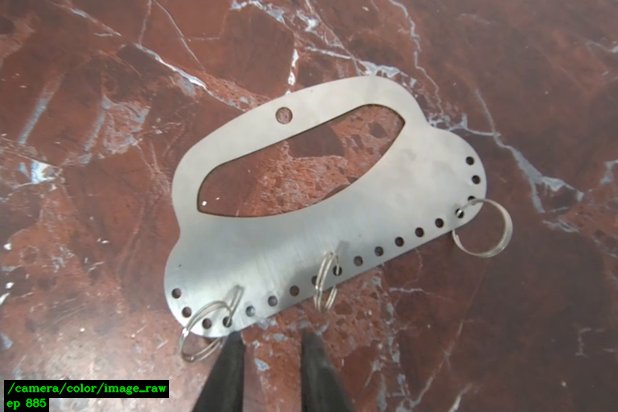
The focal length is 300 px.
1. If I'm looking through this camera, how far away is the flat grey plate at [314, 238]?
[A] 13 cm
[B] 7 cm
A
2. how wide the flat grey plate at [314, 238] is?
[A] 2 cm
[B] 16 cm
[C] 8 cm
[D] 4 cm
C
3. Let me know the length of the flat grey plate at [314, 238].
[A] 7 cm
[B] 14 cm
B
